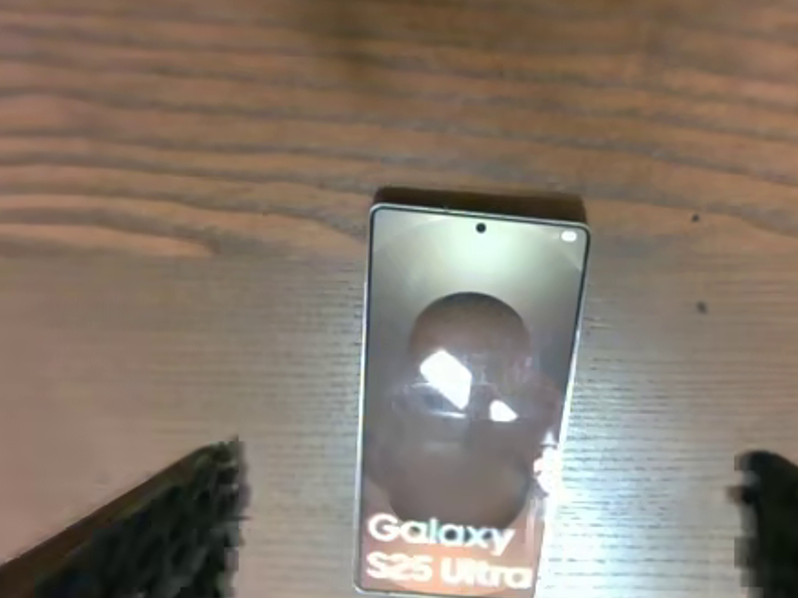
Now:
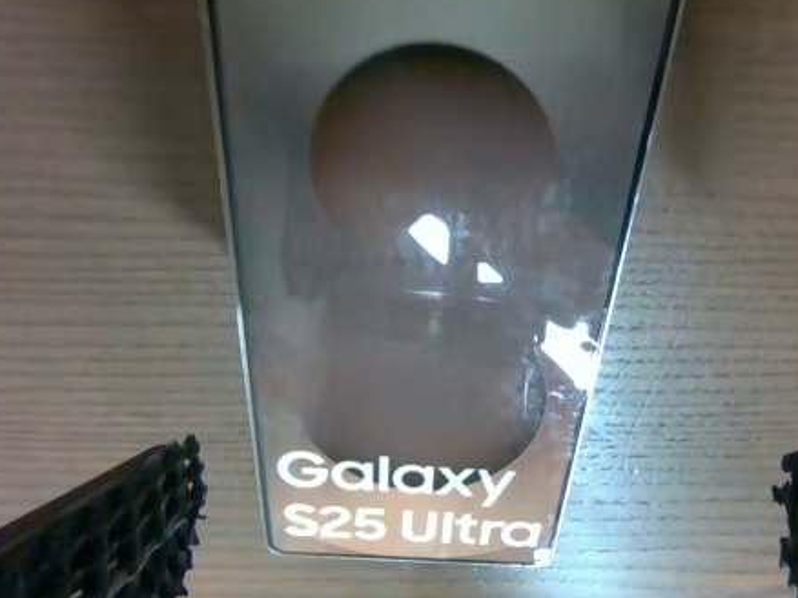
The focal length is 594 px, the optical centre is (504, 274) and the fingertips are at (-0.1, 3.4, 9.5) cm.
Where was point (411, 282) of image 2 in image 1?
[455, 410]
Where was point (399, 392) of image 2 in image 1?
[447, 473]
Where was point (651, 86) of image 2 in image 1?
[575, 312]
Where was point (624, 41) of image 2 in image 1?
[560, 290]
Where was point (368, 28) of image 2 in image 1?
[441, 285]
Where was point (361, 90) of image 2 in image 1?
[435, 313]
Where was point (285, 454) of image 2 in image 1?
[374, 516]
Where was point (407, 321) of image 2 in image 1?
[451, 432]
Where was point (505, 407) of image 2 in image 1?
[506, 486]
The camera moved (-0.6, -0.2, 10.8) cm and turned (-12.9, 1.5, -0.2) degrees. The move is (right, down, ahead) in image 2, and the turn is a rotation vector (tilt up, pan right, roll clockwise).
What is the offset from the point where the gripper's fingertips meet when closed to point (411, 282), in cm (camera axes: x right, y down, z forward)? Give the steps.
In image 1: (455, 410)
Lens distortion: small
Without the rotation = (455, 410) rotated by (12.9, -1.5, 0.2) degrees = (440, 274)
Disparity in x = 440 − 411 = 29 px
Pixels from centre = 440 − 504 = -64 px
Depth = (focal length × move right − pixels from centre × move ahead) / disparity = (594 × (-0.6) − (-64) × 10.8) / 29 = (-356.4 − (-691.2)) / 29 = 334.8 / 29 = 11.5 cm
Right of the camera = (x − centre x) × depth / focal length = (411 − 504) × 11.5 / 594 = -1.8 cm
Down from the camera = (y − centre y) × depth / focal length = (282 − 274) × 11.5 / 594 = 0.2 cm
From the fingertips = (right, down, depth) − fingertips = (-1.8, 0.2, 11.5) − (-0.1, 3.4, 9.5) = (-1.7, -3.2, 2.0) cm
If I closed now, would that point be between the fingertips? no
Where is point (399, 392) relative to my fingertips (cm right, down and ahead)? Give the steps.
In image 1: (447, 473)
Lens distortion: small
Without the rotation = (447, 473) rotated by (12.9, -1.5, 0.2) degrees = (434, 333)
Disparity in y = 333 − 392 = -59 px
Pixels from centre = 333 − 274 = 59 px
Depth = (focal length × move down − pixels from centre × move ahead) / disparity = (594 × (-0.2) − 59 × 10.8) / (-59) = (-118.8 − 637.2) / (-59) = -756 / (-59) = 12.8 cm
Right of the camera = (x − centre x) × depth / focal length = (399 − 504) × 12.8 / 594 = -2.3 cm
Down from the camera = (y − centre y) × depth / focal length = (392 − 274) × 12.8 / 594 = 2.5 cm
From the fingertips = (right, down, depth) − fingertips = (-2.3, 2.5, 12.8) − (-0.1, 3.4, 9.5) = (-2.2, -0.9, 3.3) cm
If I closed now, would that point be between the fingertips? no
